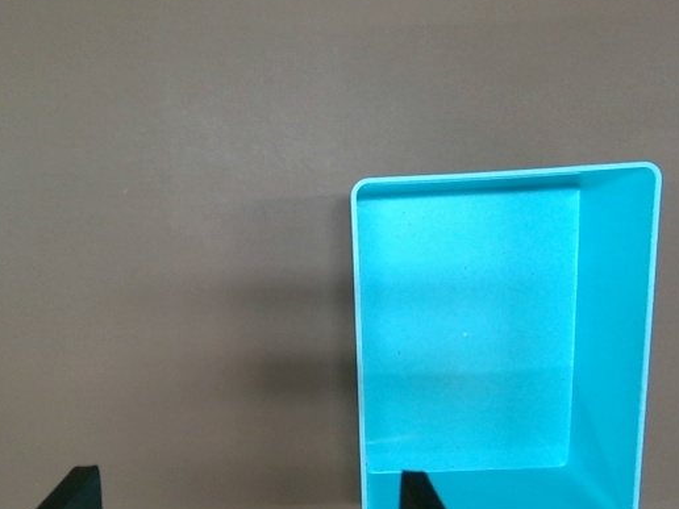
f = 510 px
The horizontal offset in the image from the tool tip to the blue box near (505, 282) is 233 millimeters to the right.
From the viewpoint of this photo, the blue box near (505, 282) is 511 millimeters away.
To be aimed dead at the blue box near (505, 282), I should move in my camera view up.
